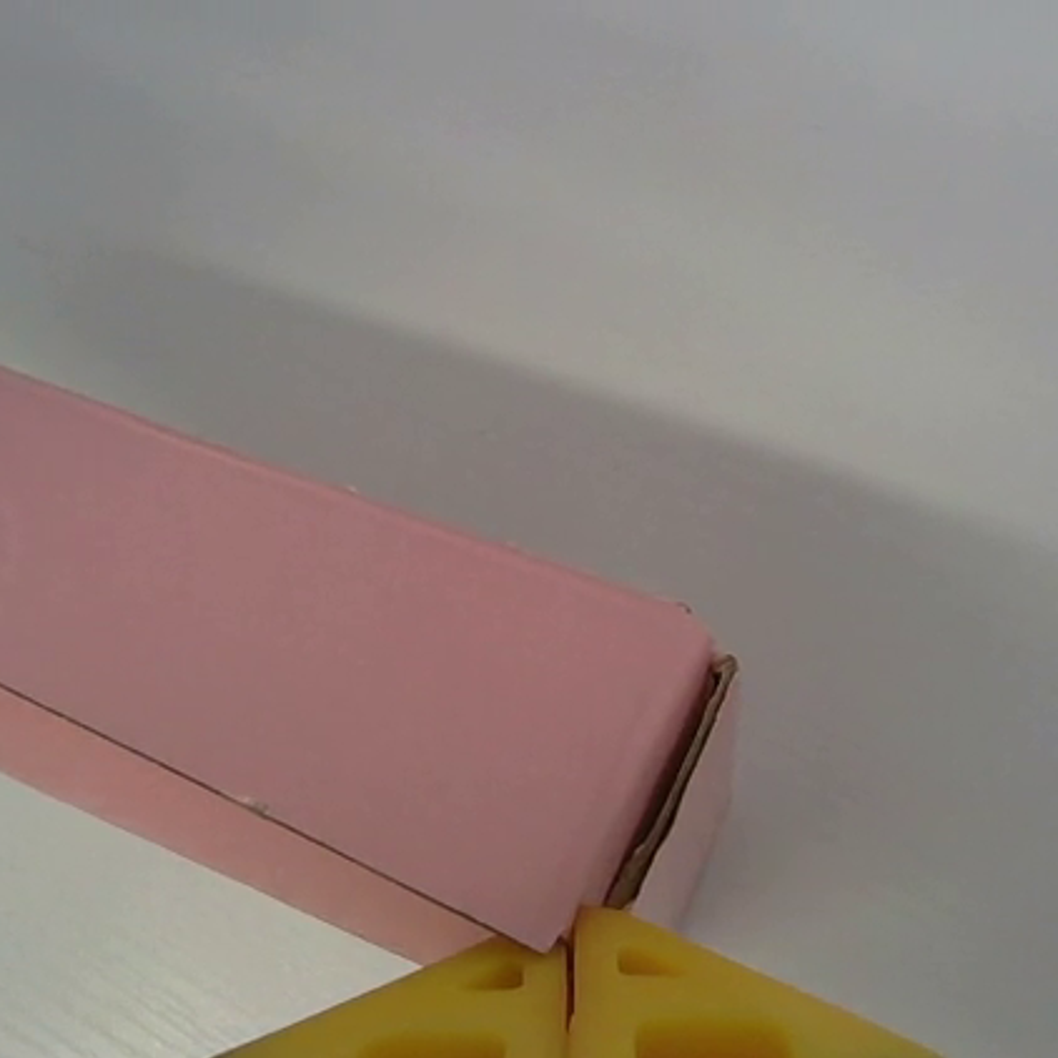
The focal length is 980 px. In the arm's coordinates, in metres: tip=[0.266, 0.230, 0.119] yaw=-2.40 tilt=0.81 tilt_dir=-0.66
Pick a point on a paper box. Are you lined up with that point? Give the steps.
Paper box: pixel (209, 605)
Going straight down, the gripper lands at: (663, 957)
Offset right in the image ≈ -0.037 m
Offset up in the image ≈ 0.037 m
Image right, in the arm's axes = (cos(yaw), sin(yaw)) = (cos(-2.40), sin(-2.40)) = (-0.737, -0.675)
Image up, in the arm's axes = (-sin(yaw), cos(yaw)) = (0.675, -0.737)
Move = offset right * image right + offset up * image up = -0.037 * (-0.737, -0.675) + 0.037 * (0.675, -0.737) = (0.052, -0.002) m
Target = tip + move = (0.266, 0.230) + (0.052, -0.002) = (0.318, 0.228) m
Length of the move = sqrt(0.052^2 + (-0.002)^2) = 0.052 m
Lined up (within 0.02 m)? 0.052 >= 0.02, so no
